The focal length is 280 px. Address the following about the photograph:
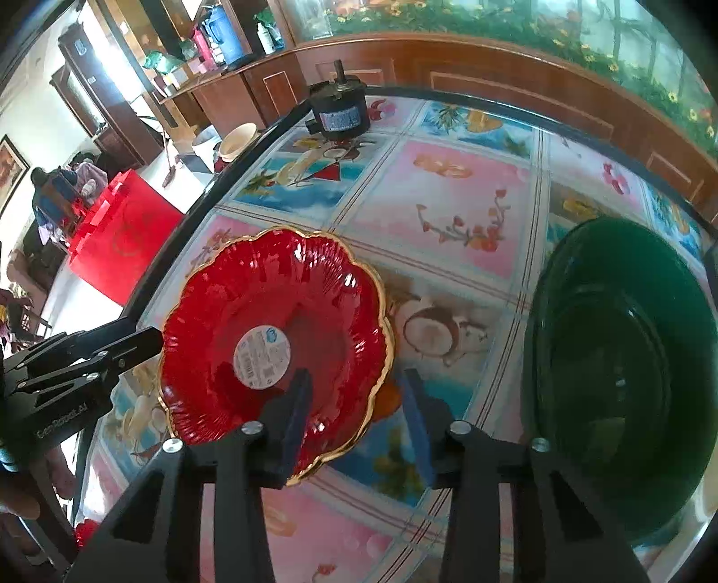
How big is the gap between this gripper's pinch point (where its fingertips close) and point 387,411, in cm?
3.1

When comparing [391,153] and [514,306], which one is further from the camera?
[391,153]

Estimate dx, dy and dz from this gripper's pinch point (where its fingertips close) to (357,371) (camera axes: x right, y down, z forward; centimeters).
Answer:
(-0.1, 0.1, 2.0)

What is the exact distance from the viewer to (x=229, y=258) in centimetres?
17.7

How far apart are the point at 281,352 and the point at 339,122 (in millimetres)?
229

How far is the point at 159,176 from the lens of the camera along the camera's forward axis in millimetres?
2017

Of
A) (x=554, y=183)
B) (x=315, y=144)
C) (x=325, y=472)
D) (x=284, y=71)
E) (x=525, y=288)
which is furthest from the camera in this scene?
(x=284, y=71)

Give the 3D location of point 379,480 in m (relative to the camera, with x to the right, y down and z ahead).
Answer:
(0.012, 0.096, 0.127)

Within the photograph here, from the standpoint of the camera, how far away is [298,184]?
238mm

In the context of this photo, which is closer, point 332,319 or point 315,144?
point 332,319

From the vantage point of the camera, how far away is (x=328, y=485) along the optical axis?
0.429ft

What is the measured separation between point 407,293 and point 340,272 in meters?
0.044

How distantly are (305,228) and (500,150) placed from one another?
0.658ft

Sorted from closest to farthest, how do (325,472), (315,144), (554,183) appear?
(325,472) < (554,183) < (315,144)

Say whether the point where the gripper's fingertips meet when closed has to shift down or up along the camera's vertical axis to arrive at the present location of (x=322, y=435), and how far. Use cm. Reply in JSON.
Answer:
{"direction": "down", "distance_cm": 3.2}

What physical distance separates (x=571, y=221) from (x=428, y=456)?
0.213 meters

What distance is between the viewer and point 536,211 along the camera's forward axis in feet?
0.580

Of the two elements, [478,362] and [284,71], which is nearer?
[478,362]

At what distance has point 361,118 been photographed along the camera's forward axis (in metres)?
0.242

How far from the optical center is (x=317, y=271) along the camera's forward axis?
0.173m

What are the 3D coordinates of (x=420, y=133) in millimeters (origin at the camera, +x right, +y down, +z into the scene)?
(66, -176, 241)

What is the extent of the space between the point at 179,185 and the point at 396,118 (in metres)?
2.217

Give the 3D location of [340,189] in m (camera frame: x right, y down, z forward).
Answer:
(-0.014, -0.098, 0.223)

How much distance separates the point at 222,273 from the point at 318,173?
0.434ft

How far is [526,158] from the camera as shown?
202 mm

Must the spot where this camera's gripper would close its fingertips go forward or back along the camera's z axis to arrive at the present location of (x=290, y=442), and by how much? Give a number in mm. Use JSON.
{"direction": "back", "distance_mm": 52}

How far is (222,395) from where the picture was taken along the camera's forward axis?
156 millimetres
